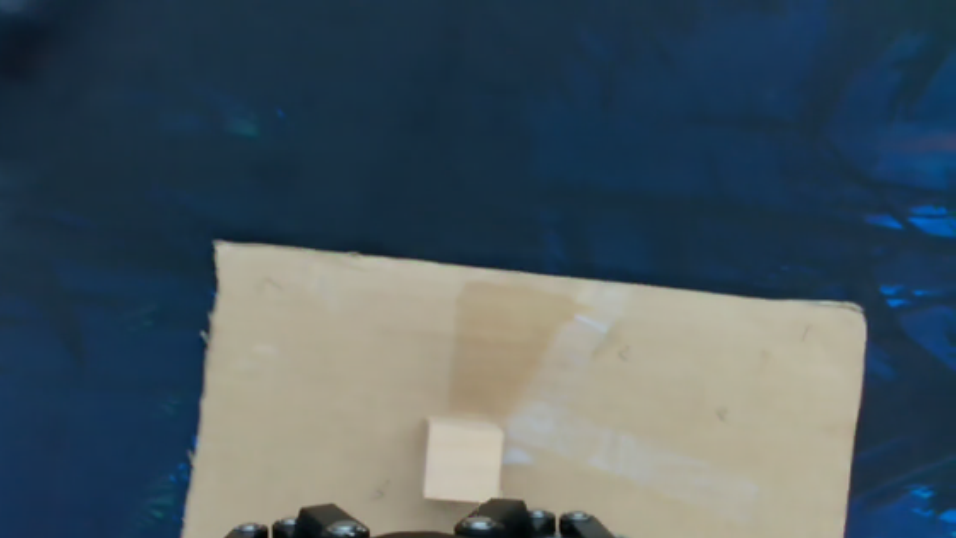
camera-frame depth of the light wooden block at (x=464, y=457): 0.309 m
